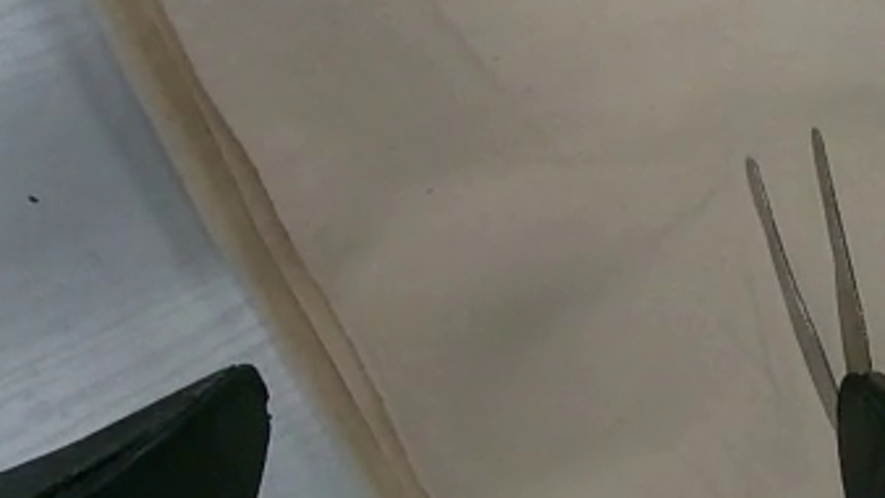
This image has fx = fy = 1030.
- lateral delta fingertips to the cloth at (464, 103)
Use millimetres. A rough figure will do. Spell it out.
- twenty-four millimetres to the left
- How far does the TCP still need to travel forward to reach the level of the cloth at (464, 103) in millimetres? A rough figure will do. Spell it out.
- ninety-three millimetres
